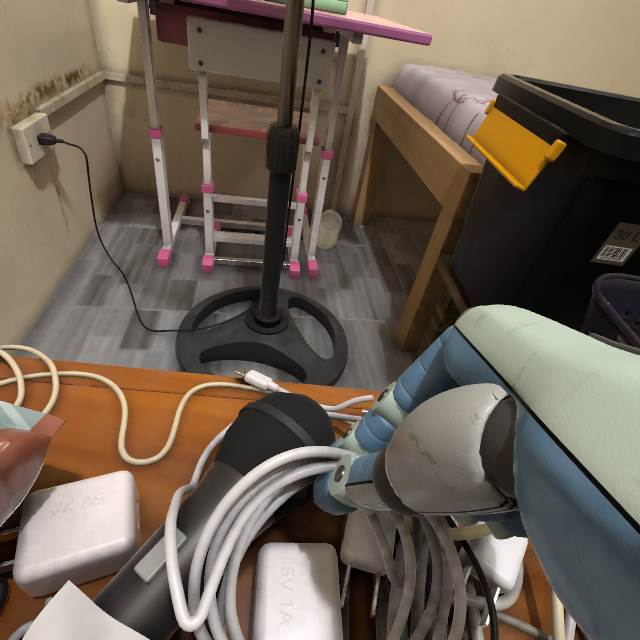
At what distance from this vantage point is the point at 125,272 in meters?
1.046

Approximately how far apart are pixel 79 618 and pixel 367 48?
4.675 ft

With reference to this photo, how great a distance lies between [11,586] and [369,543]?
146mm

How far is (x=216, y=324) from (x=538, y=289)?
2.085ft

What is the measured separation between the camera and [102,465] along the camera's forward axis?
20.0 cm

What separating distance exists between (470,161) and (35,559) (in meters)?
0.801

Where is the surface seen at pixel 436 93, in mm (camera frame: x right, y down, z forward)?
(280, -544, 941)

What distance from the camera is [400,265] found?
4.256 feet

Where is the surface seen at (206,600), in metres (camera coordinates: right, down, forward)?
(-0.034, 0.083, 0.116)

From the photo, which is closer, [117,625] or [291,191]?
[117,625]

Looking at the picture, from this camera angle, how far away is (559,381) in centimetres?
6.4

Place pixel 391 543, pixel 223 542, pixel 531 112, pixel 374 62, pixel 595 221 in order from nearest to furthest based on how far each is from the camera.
pixel 223 542, pixel 391 543, pixel 595 221, pixel 531 112, pixel 374 62

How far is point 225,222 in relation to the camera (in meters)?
1.285

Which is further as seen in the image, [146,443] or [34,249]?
[34,249]

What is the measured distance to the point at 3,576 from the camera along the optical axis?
0.160 metres

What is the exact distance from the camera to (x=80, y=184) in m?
1.053

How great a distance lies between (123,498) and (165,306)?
2.828ft

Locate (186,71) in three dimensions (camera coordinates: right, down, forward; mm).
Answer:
(-402, -748, 1179)

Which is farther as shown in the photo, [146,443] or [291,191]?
[291,191]

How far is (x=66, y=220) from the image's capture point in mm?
983

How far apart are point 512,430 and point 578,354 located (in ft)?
0.057

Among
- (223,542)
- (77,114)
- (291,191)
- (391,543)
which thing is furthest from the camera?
(77,114)

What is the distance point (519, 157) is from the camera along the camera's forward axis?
0.450 metres
